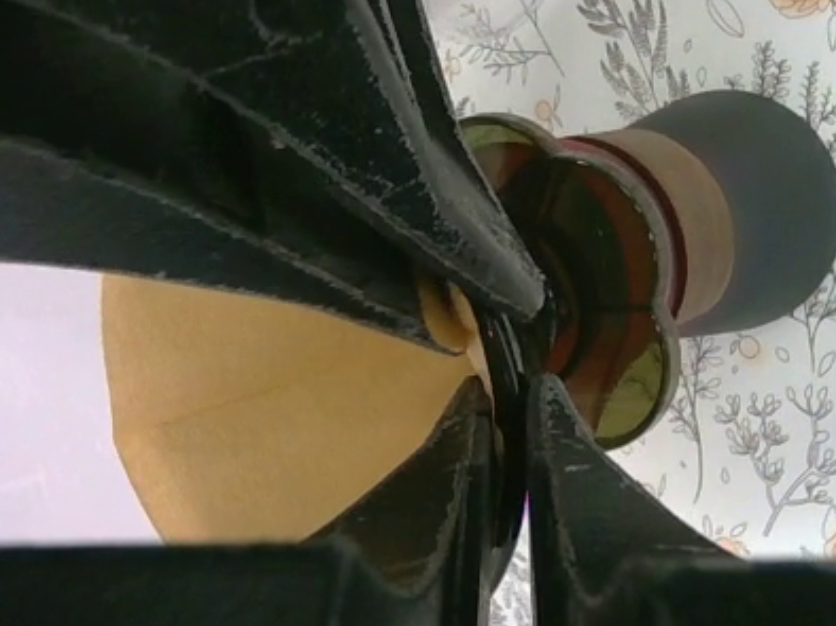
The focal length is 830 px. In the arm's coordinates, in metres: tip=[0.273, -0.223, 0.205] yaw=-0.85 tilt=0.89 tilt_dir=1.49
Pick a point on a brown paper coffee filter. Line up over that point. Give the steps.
Brown paper coffee filter: pixel (259, 412)
Where the gripper would land: (674, 327)
Gap right in the image ≈ -0.061 m
Gap up in the image ≈ -0.015 m
Image right, in the arm's axes = (cos(yaw), sin(yaw)) = (cos(-0.85), sin(-0.85)) = (0.660, -0.751)
Image up, in the arm's axes = (-sin(yaw), cos(yaw)) = (0.751, 0.660)
Move = gap right · image right + gap up · image up = -0.061 · (0.660, -0.751) + (-0.015) · (0.751, 0.660) = (-0.052, 0.036) m
New position = tip + move = (0.273, -0.223) + (-0.052, 0.036) = (0.221, -0.187) m
Length of the move = √((-0.052)² + 0.036²) = 0.063 m
Lined up already (within 0.02 m)? 0.063 ≥ 0.02, so no
